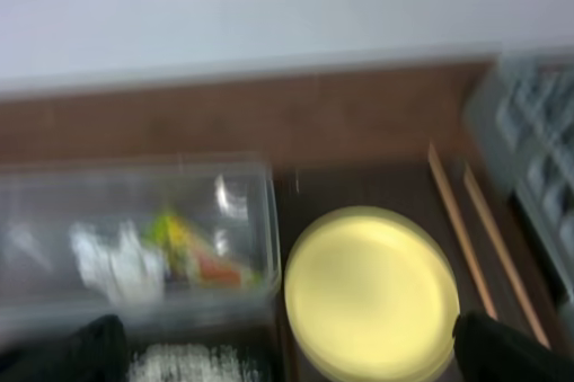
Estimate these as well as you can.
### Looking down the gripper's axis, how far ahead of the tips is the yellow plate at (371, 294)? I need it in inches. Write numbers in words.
Ten inches.

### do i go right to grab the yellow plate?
Yes.

